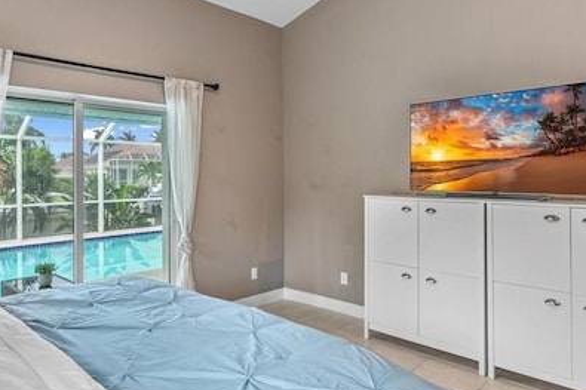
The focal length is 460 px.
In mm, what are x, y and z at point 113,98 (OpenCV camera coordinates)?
(-1395, -748, 3399)

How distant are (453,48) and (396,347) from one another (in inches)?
92.5

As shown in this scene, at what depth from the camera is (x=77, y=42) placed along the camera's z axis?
3163 mm

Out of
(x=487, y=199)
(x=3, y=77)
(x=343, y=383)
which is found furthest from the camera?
(x=487, y=199)

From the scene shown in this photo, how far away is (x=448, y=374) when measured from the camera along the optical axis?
3.30m

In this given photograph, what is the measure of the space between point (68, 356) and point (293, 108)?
3.64 m

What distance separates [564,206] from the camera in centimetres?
291

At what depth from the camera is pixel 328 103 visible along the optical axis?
443 centimetres

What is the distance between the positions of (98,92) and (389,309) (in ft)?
9.05

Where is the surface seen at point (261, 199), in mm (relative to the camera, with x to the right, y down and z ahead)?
(-328, 39, 4627)

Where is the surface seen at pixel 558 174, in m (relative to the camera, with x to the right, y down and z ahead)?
(1.65, -0.14, 3.15)

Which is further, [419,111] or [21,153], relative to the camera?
[419,111]

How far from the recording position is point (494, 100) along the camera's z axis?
332 centimetres

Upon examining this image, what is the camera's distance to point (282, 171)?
4.82 metres

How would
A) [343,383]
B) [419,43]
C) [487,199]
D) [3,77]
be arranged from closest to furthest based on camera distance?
[343,383]
[3,77]
[487,199]
[419,43]

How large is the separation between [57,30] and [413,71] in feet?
9.17

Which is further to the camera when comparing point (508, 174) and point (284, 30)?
point (284, 30)

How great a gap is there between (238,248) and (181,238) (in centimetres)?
70

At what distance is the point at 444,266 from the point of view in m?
3.40

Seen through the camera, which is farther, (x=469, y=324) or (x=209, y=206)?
(x=209, y=206)

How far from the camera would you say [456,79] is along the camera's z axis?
12.2 feet

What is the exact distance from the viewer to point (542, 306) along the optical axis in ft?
9.96

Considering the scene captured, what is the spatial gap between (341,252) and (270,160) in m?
1.14
